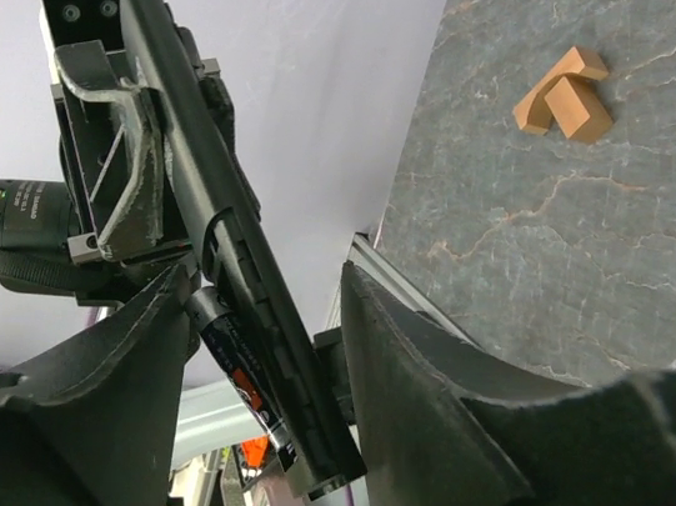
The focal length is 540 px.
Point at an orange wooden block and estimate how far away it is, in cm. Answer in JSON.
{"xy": [582, 118], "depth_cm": 40.7}
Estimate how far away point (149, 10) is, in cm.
16.1
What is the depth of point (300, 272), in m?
0.804
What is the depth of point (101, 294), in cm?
32.7
